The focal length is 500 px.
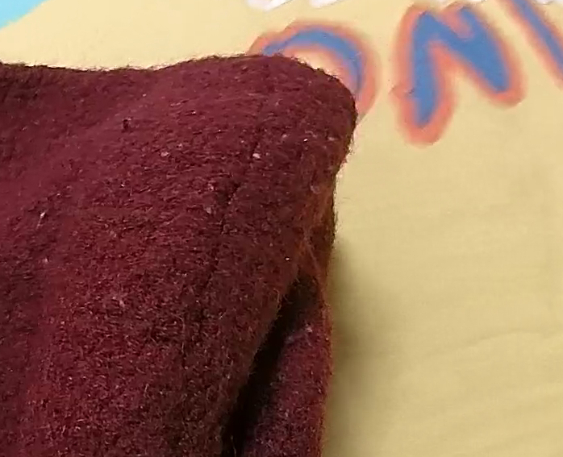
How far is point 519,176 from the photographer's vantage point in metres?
0.237

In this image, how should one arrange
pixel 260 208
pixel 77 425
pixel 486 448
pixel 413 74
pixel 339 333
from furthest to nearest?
pixel 413 74 > pixel 339 333 > pixel 486 448 > pixel 260 208 > pixel 77 425

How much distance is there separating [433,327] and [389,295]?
24mm

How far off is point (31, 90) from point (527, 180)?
228 millimetres

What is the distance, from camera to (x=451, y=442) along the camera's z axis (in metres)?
0.181

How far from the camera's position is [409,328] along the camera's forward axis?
207mm

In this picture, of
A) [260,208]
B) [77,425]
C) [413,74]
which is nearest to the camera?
[77,425]

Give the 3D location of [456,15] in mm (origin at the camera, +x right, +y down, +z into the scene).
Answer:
(128, -152, 313)

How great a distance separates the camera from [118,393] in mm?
73

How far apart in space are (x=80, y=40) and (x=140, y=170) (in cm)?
32.2

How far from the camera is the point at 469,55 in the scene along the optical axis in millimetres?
286

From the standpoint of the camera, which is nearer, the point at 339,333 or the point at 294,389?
the point at 294,389

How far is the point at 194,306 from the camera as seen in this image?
0.081 metres

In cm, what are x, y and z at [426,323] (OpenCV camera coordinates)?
(6.4, 3.8, 20.8)

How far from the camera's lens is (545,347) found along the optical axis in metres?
0.195

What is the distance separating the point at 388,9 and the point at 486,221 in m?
0.172

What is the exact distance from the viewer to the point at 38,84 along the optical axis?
169 millimetres

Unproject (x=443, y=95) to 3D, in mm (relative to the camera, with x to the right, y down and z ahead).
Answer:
(94, -78, 269)

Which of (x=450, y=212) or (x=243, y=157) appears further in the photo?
(x=450, y=212)

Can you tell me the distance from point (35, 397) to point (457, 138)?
0.782ft

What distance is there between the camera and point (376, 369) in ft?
0.658

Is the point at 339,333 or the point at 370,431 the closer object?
the point at 370,431

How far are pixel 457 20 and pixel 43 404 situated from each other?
337mm
